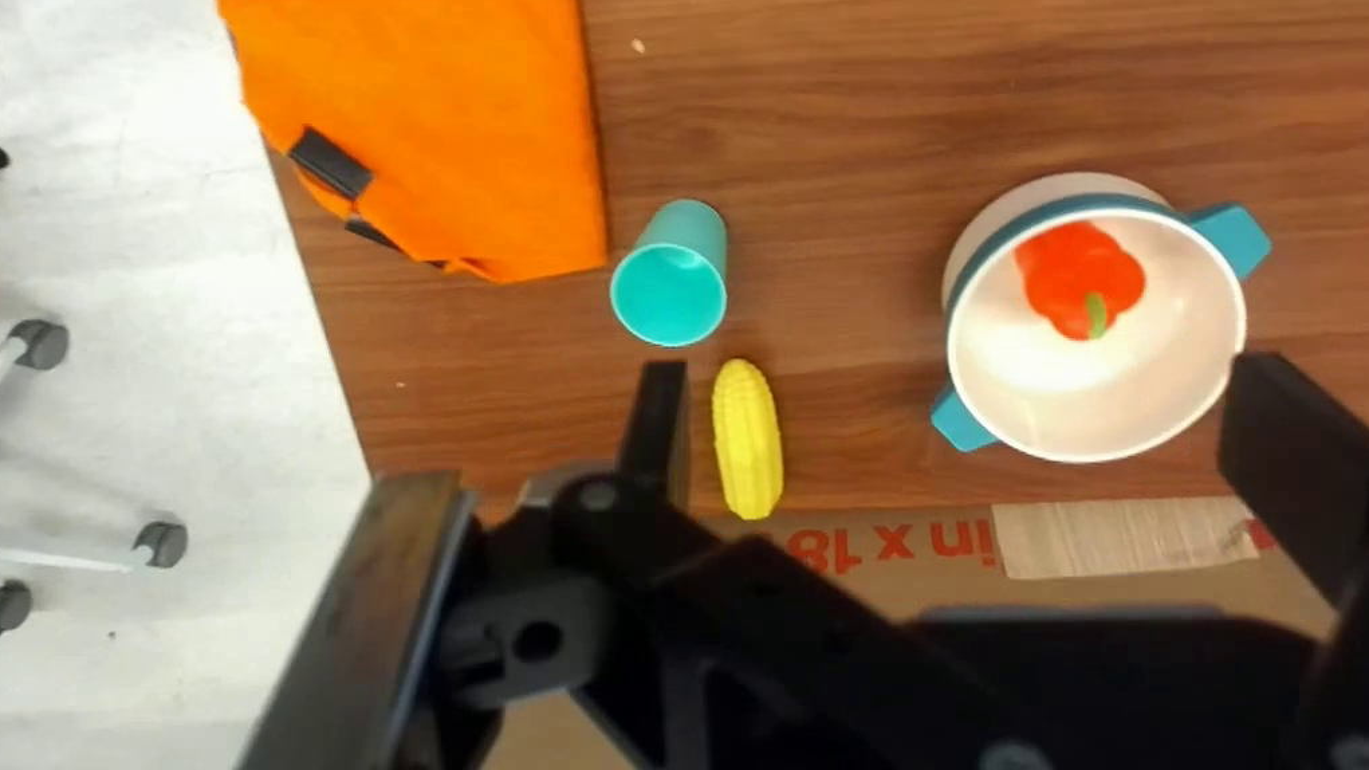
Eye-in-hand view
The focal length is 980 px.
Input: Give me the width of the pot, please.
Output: ~13.1 centimeters
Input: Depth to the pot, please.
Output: ~48.7 centimeters
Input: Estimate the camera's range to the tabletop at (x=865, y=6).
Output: ~43.7 centimeters
